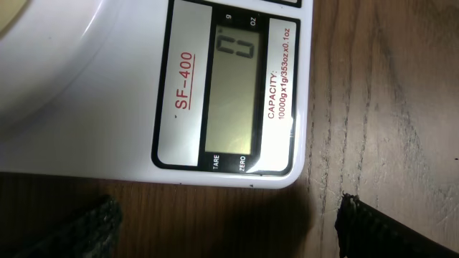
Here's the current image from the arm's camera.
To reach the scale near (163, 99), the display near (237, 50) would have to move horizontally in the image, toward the left.
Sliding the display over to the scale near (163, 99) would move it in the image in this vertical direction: down.
